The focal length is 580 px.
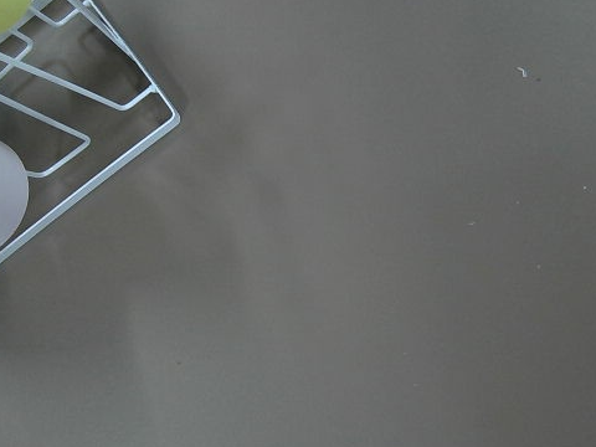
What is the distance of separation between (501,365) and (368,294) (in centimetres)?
9.4

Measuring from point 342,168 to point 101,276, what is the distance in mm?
179

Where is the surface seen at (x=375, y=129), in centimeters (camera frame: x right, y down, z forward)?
(5.2, -6.3, 38.5)

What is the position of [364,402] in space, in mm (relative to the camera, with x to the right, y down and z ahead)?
(43, 116, 377)

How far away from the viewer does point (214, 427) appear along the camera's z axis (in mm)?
383

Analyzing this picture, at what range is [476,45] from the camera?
1.257 ft

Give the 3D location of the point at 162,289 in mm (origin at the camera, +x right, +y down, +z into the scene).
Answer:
(-92, 45, 389)

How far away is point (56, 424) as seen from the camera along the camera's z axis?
390 millimetres

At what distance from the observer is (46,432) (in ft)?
1.280

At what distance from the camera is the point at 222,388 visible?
1.259 feet

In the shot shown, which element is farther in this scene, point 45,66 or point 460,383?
point 45,66

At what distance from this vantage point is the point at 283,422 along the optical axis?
0.380 metres

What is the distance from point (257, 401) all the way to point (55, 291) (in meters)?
0.157

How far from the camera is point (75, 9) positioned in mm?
392

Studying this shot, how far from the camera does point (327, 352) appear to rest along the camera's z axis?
38.0cm

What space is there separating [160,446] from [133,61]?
26.1 centimetres

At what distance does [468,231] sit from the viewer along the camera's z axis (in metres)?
0.378

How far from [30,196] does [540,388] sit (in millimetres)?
361

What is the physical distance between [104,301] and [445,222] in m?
0.234
